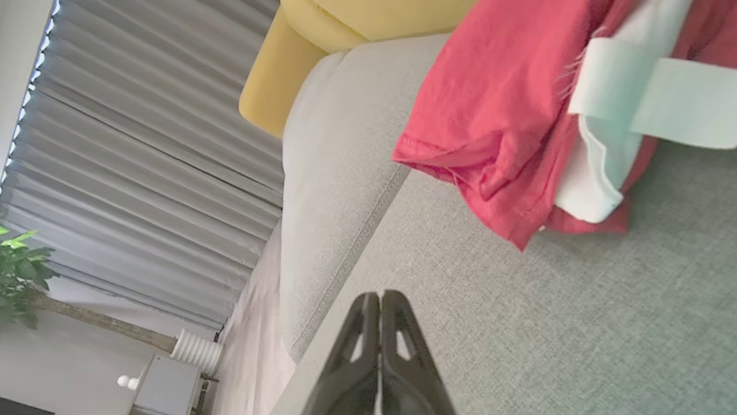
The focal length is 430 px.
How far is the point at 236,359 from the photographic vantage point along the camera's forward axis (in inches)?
107.36

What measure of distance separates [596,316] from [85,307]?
12.454 ft

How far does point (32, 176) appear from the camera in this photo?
343.0cm

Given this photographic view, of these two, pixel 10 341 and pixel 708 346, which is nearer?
pixel 708 346

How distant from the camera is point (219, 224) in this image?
3753mm

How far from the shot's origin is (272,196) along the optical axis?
375.9cm

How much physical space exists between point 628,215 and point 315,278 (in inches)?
20.39

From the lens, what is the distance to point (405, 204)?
375mm

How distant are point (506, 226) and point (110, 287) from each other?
4307 mm

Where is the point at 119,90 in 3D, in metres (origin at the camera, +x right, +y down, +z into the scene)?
(-1.854, -0.863, 3.385)

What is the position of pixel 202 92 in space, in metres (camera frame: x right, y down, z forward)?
(-1.269, -0.862, 3.481)

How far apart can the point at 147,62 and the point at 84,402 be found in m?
2.42

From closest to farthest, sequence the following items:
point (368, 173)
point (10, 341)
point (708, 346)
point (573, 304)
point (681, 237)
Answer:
1. point (708, 346)
2. point (681, 237)
3. point (573, 304)
4. point (368, 173)
5. point (10, 341)

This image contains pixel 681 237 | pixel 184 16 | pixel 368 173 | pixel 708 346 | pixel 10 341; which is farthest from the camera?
pixel 184 16

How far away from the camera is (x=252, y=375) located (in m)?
2.21

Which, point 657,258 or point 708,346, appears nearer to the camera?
point 708,346

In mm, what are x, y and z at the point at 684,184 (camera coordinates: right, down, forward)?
(109, -8, 149)

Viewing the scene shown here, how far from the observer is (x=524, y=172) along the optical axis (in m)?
0.18

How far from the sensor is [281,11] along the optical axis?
2.65 metres

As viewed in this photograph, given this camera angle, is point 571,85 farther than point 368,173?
No

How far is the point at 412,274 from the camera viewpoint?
284 millimetres

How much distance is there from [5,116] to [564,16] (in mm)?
4155

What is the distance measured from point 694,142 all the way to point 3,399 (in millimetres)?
3268
